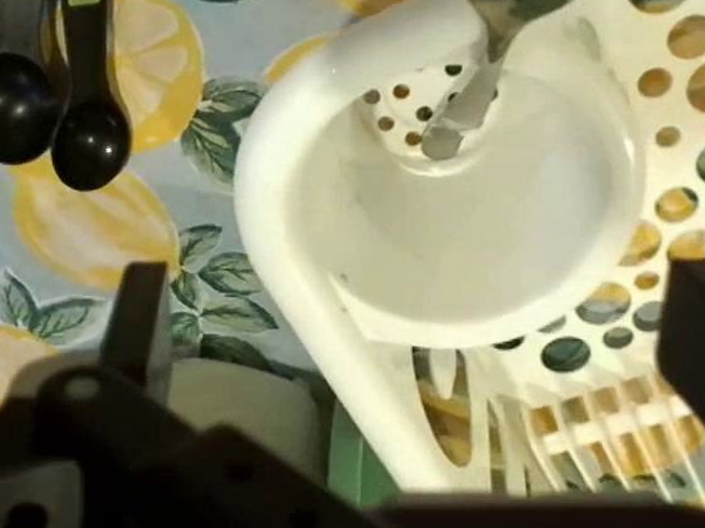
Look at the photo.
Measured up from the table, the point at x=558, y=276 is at ten centimetres.
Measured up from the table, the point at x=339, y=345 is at eleven centimetres.
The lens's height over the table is thirty-six centimetres.
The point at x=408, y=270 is nine centimetres above the table.
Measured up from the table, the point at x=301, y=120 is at eleven centimetres.
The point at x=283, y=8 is zero centimetres above the table.
